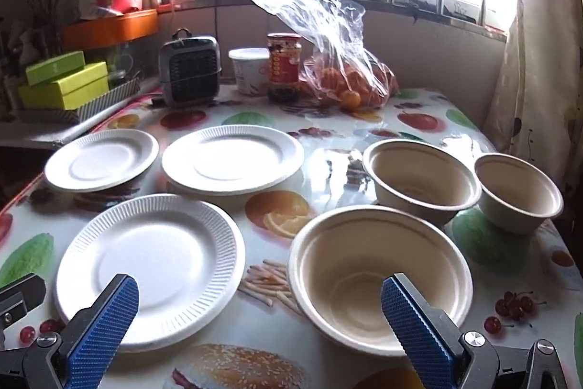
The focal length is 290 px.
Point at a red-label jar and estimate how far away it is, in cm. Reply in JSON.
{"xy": [283, 65], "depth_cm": 51.0}
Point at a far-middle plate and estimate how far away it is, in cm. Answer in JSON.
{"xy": [233, 159], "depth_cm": 36.9}
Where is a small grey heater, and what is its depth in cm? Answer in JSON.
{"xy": [190, 70], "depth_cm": 50.5}
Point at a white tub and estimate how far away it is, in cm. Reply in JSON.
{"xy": [254, 70], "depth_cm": 56.1}
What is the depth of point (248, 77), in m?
0.575
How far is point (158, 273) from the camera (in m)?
0.232
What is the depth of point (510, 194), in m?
0.272
